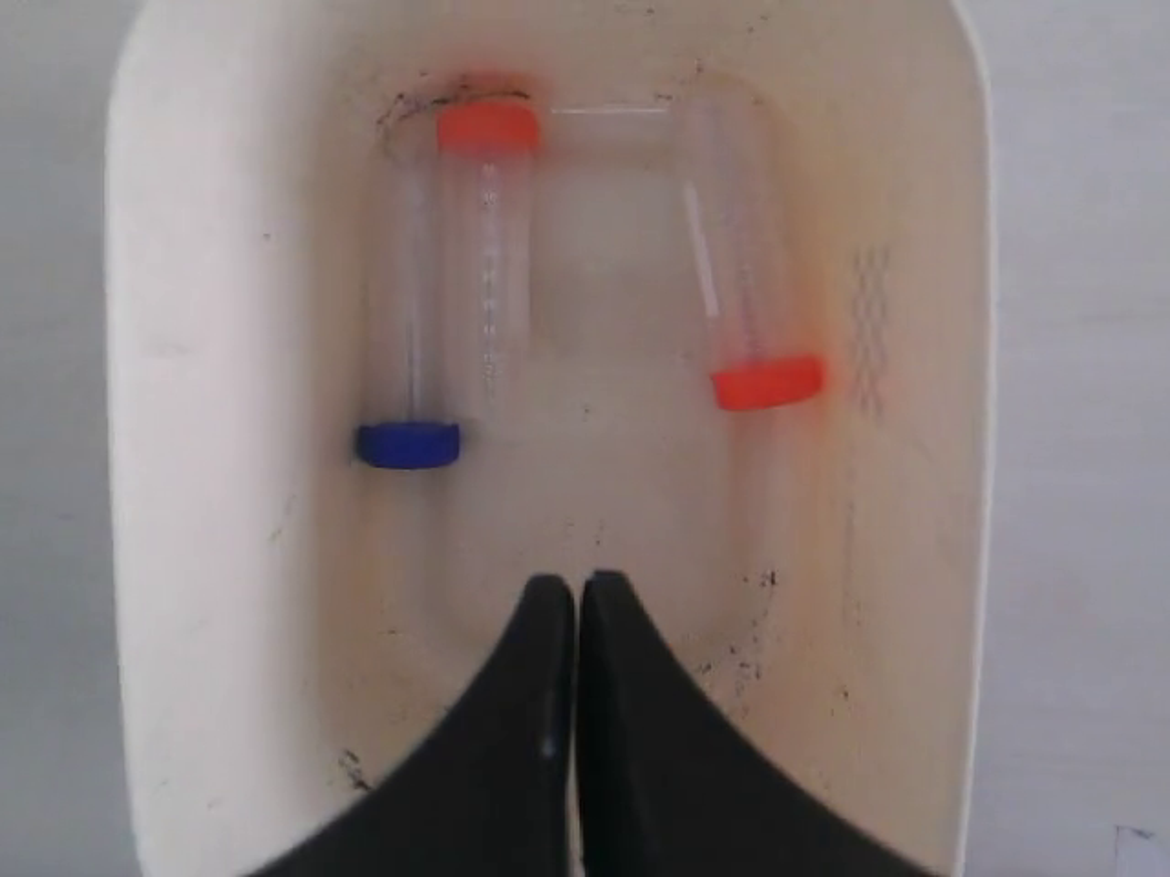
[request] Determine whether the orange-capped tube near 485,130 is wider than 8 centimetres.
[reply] no
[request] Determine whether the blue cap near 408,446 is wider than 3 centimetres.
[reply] no
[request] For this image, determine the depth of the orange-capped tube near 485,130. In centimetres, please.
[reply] about 30.8 centimetres
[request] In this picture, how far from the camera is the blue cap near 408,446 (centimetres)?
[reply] about 30.9 centimetres
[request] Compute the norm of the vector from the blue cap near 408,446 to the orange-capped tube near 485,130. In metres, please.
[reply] about 0.111 metres
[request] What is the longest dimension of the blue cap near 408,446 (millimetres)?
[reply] about 38 millimetres
